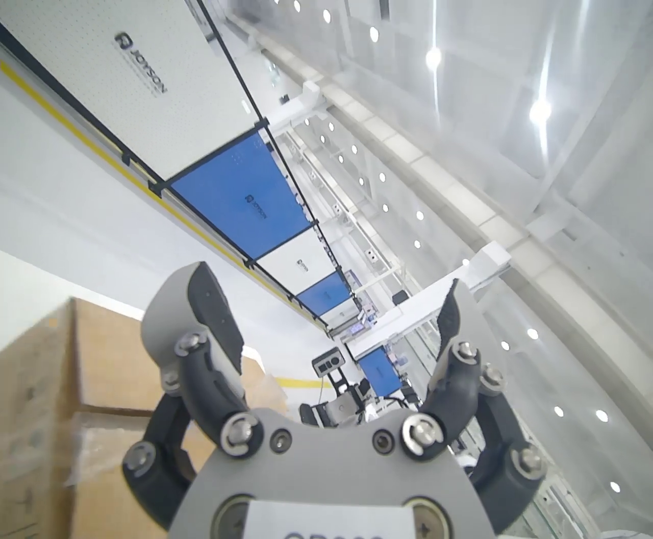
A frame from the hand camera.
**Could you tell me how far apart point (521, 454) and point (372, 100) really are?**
~7.63 meters.

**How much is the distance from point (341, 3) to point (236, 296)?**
~6.88 meters.

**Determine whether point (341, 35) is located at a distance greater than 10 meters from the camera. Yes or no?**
No.

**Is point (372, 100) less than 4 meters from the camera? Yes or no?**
No.

